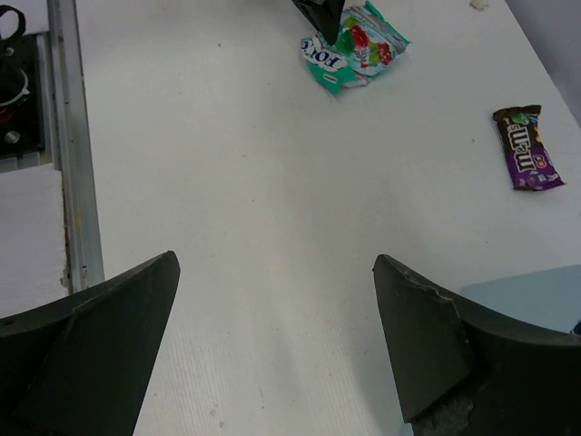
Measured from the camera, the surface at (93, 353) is 8.6 cm away.
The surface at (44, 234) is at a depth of 44.6 cm.
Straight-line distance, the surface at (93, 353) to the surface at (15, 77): 56.3 cm.
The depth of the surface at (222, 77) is 53.2 cm.
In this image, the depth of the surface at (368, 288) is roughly 44.1 cm.
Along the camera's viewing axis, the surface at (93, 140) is 49.1 cm out.
